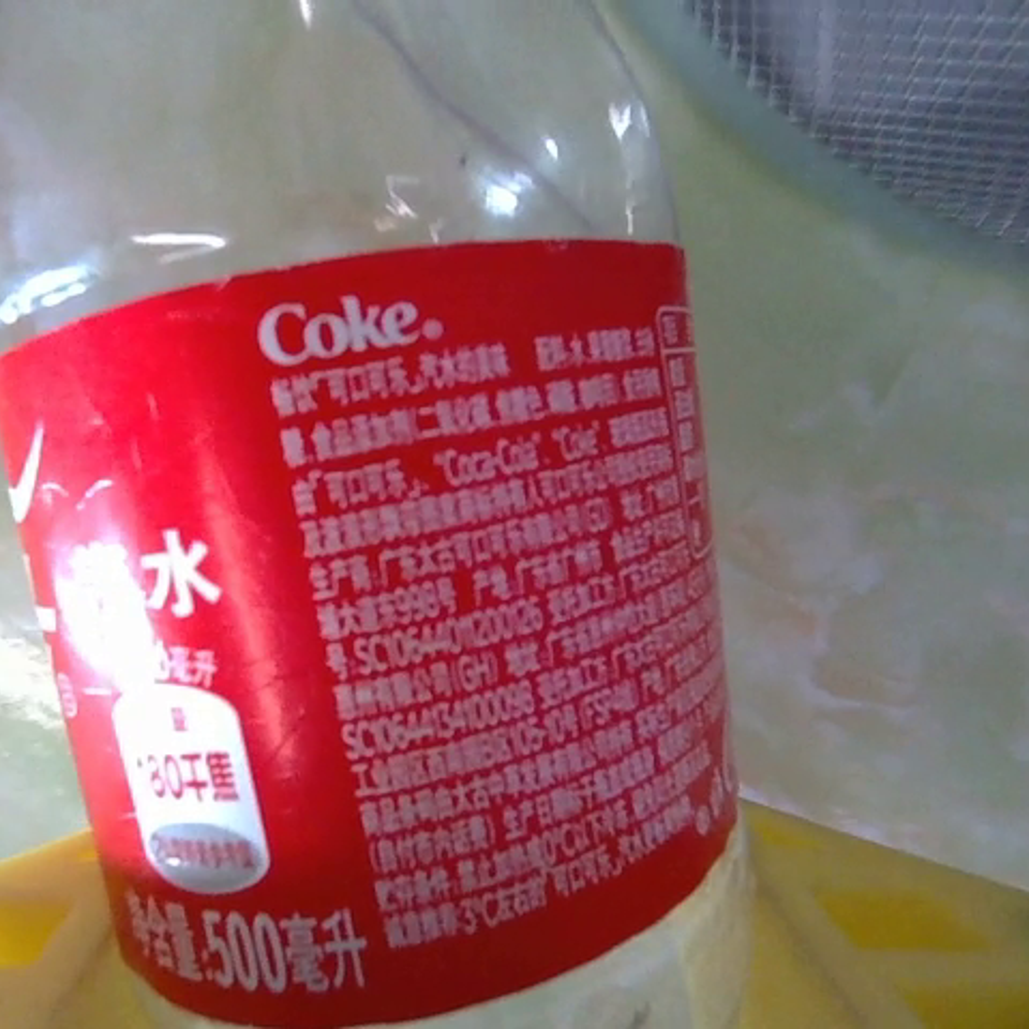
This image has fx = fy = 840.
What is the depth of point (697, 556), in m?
0.07
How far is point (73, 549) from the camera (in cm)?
6.3
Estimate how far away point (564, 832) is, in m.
0.06
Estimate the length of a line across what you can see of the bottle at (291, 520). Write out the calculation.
True span ≈ 5.8 cm
Opposite edges: (25, 548), (703, 478)
Apparent span = √((703 - 25)² + (548 - 478)²) = 682 px
